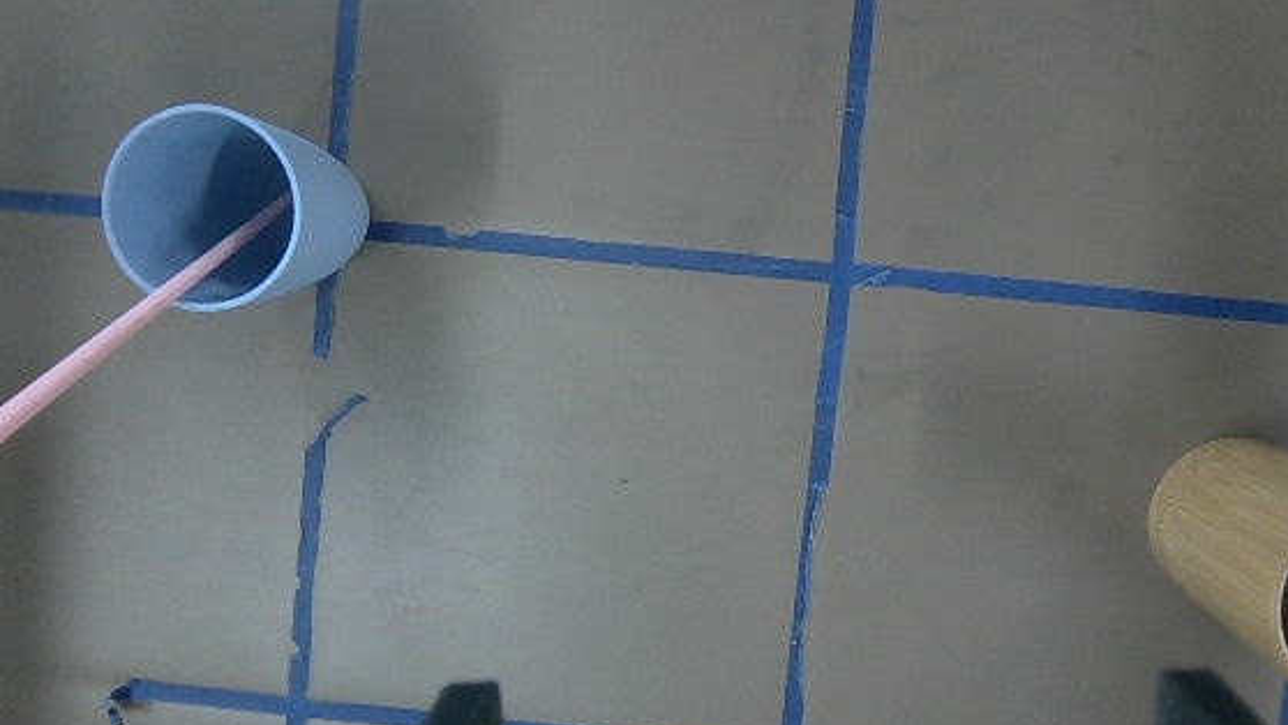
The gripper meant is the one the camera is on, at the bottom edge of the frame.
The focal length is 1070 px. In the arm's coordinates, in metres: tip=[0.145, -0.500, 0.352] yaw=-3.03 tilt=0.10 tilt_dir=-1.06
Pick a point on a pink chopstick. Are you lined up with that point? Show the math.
Pink chopstick: pixel (105, 345)
Spot straight below the gripper: (800, 429)
Offset right in the picture: about -0.249 m
Offset up in the picture: about 0.049 m
Picture right, in the arm's axes = (cos(yaw), sin(yaw)) = (cos(-3.03), sin(-3.03)) = (-0.994, -0.111)
Picture up, in the arm's axes = (-sin(yaw), cos(yaw)) = (0.111, -0.994)
Move = offset right * picture right + offset up * picture up = -0.249 * (-0.994, -0.111) + 0.049 * (0.111, -0.994) = (0.253, -0.021) m
New position = tip + move = (0.145, -0.500) + (0.253, -0.021) = (0.398, -0.521) m
Distance to move = sqrt(0.253^2 + (-0.021)^2) = 0.254 m
Lined up (within 0.02 m)? 0.254 >= 0.02, so no
